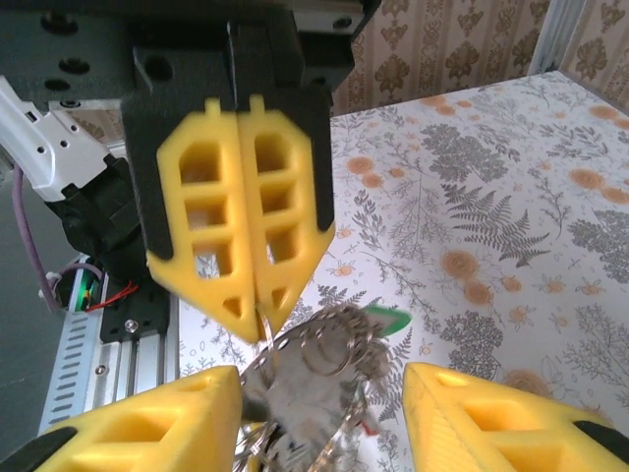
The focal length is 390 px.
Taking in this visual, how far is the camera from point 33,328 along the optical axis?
0.430 meters

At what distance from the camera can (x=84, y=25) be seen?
0.082m

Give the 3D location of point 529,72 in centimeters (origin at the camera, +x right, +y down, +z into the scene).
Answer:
(43.5, -33.6, 78.0)

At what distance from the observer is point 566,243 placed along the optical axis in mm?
443

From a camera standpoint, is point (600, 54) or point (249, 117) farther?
point (600, 54)

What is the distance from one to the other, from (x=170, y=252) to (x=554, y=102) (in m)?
0.736

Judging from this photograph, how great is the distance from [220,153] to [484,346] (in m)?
0.356

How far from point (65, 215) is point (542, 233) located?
51.7 cm

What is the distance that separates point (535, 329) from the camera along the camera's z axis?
37.7 cm

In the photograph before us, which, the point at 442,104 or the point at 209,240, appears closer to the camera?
the point at 209,240

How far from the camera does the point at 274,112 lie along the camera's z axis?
0.098 metres

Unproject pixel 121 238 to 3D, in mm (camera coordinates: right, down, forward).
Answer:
(-197, 3, 383)

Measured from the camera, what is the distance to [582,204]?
48.1cm

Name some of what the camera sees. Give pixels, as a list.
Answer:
- green tag [388, 320]

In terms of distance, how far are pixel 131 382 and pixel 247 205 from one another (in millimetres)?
364

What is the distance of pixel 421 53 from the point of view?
2.311 ft

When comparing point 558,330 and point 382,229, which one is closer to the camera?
point 558,330

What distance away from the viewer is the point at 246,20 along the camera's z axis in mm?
93
